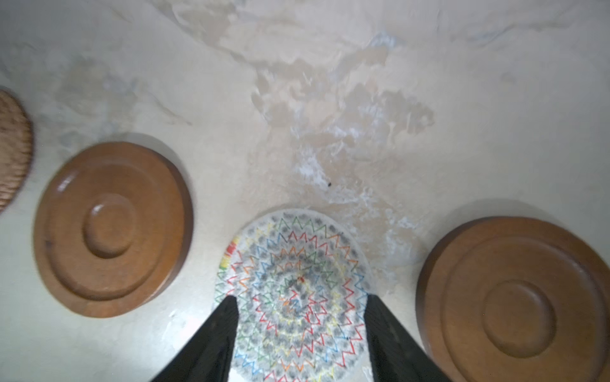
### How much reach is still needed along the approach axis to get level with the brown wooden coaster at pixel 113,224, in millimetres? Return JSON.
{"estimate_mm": 61}

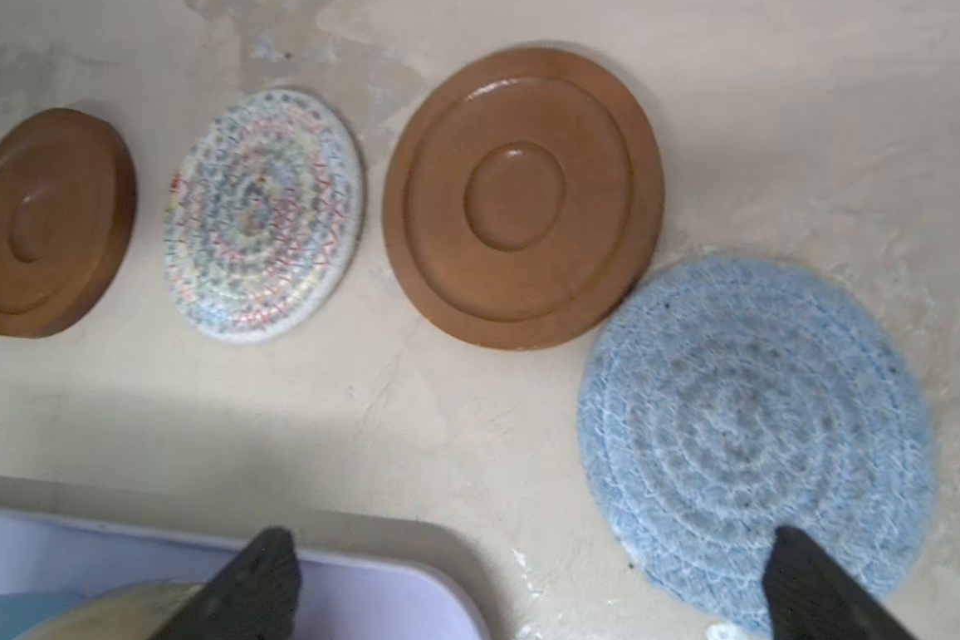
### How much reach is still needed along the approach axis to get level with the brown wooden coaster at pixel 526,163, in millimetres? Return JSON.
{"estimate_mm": 145}

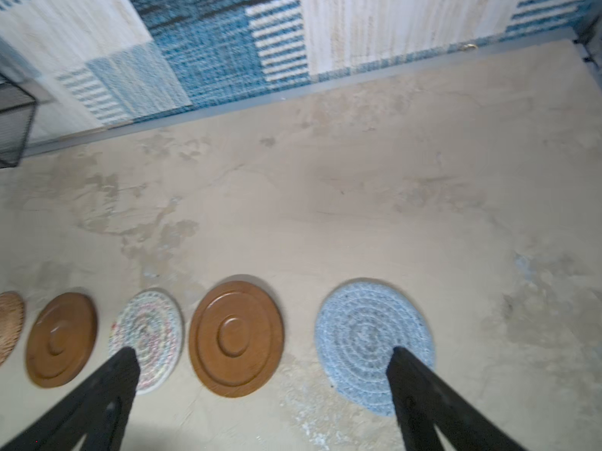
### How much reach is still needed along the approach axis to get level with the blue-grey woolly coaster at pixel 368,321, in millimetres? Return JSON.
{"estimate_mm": 128}

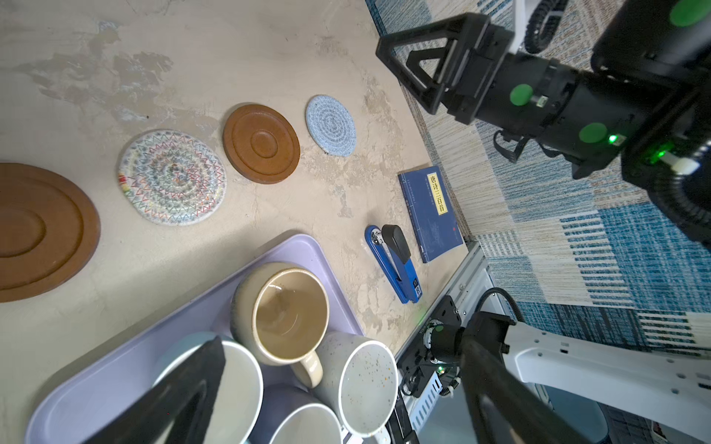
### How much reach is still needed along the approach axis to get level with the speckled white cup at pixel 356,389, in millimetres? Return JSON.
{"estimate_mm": 119}

